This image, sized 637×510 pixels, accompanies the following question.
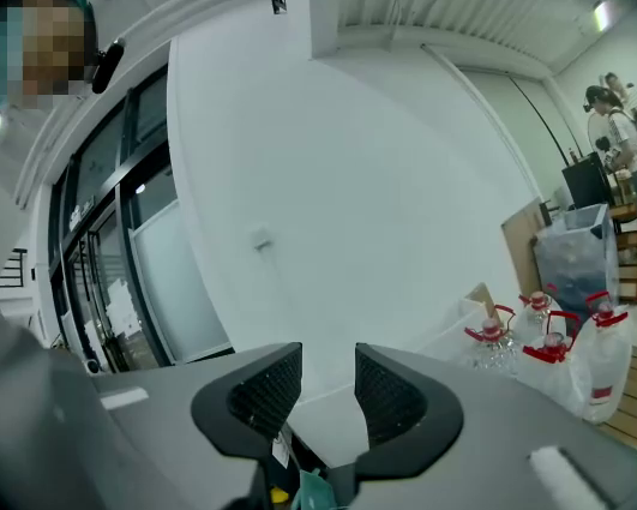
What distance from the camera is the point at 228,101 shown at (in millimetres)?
936

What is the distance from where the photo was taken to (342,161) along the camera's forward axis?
89.1 centimetres

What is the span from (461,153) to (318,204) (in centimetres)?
100.9

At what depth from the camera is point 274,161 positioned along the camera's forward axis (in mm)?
898

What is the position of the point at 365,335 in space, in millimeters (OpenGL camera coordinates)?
(227, -394, -828)

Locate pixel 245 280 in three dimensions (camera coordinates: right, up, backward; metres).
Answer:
(-0.360, -0.123, -0.857)

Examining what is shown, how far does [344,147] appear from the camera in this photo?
89.6 centimetres

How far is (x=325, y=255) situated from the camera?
2.823 feet

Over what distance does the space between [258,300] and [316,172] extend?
70.5 cm

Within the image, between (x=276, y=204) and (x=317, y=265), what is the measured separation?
367 mm

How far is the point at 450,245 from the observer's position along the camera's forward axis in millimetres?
850

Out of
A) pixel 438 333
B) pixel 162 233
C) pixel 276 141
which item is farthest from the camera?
pixel 162 233

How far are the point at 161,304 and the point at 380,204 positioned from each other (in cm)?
176.9

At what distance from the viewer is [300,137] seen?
904 mm

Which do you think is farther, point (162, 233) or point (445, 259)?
point (162, 233)

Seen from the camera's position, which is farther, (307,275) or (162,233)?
(162,233)

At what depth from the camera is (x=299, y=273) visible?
2.815 ft

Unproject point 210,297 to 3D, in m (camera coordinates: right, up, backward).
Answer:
(-0.548, -0.211, -0.838)

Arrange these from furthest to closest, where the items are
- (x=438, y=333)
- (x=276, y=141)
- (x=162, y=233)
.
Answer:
1. (x=162, y=233)
2. (x=276, y=141)
3. (x=438, y=333)

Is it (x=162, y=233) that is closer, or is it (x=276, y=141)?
(x=276, y=141)

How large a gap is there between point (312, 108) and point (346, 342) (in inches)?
51.87

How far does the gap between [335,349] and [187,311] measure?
3.760 ft

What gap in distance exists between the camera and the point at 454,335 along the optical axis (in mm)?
611
